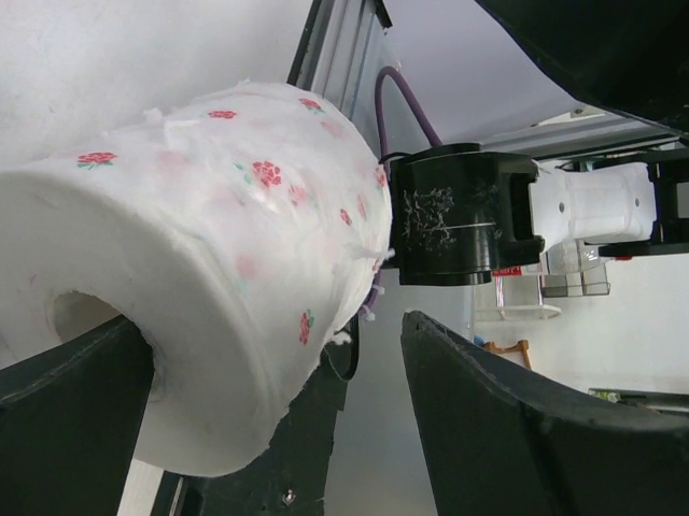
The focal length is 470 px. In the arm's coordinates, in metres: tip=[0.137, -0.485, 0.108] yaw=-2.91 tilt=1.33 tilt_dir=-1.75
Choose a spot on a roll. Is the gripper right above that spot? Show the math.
Roll: pixel (200, 225)
Going straight down, the gripper lands at: (98, 325)
Error right in the picture ≈ -0.047 m (measured in the arm's xy plane; from this camera angle, the point appears right of the landing spot)
Error up in the picture ≈ 0.017 m
Picture right, in the arm's axes = (cos(yaw), sin(yaw)) = (cos(-2.91), sin(-2.91)) = (-0.973, -0.230)
Picture up, in the arm's axes = (-sin(yaw), cos(yaw)) = (0.230, -0.973)
Move = error right × picture right + error up × picture up = -0.047 × (-0.973, -0.230) + 0.017 × (0.230, -0.973) = (0.050, -0.006) m
Target = tip + move = (0.137, -0.485) + (0.050, -0.006) = (0.187, -0.491) m
Distance to move = √(0.050² + (-0.006)²) = 0.050 m
Lined up (within 0.02 m)? 0.050 ≥ 0.02, so no
